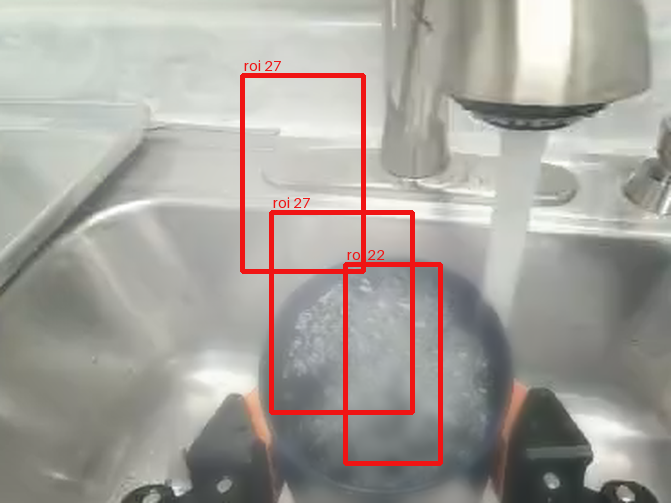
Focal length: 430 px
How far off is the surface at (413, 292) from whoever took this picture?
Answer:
13.7 centimeters
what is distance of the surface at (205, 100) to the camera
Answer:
45.0 centimeters
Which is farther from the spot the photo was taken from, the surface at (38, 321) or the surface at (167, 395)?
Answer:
the surface at (167, 395)
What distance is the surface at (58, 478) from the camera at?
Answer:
34.6 centimeters
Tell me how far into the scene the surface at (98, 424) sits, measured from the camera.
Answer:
38.2 centimeters
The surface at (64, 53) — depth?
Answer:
45.5 centimeters
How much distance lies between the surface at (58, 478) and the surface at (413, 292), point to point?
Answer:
35.9 centimeters
